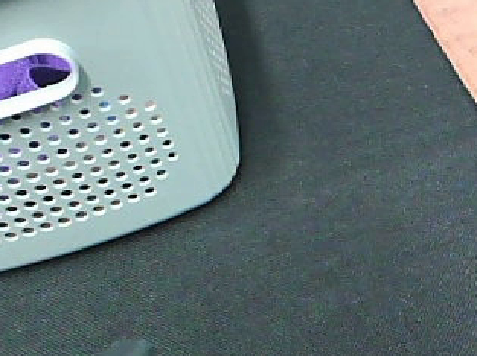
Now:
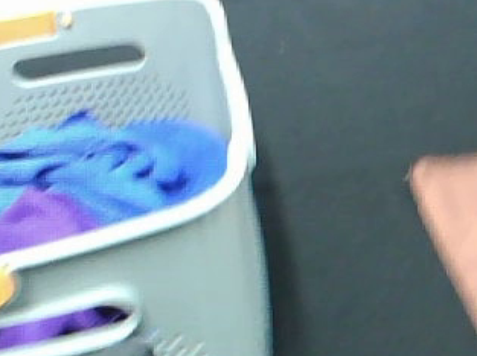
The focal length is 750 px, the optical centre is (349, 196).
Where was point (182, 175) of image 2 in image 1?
out of view
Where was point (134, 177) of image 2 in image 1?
out of view
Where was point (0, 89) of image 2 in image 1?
out of view
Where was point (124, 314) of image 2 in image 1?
[61, 75]
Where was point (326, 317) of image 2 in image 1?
[295, 79]
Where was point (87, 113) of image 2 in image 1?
out of view
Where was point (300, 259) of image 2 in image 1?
[262, 23]
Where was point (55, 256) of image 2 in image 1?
out of view
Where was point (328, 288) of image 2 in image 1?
[294, 50]
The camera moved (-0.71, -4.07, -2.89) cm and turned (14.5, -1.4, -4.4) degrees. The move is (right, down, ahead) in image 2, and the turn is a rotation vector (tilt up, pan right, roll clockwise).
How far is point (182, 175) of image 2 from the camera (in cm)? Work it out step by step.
In image 1: out of view, so can't triangulate
Estimated depth ≈ 63.2 cm
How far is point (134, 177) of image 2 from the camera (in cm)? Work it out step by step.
In image 1: out of view, so can't triangulate
Estimated depth ≈ 60.9 cm
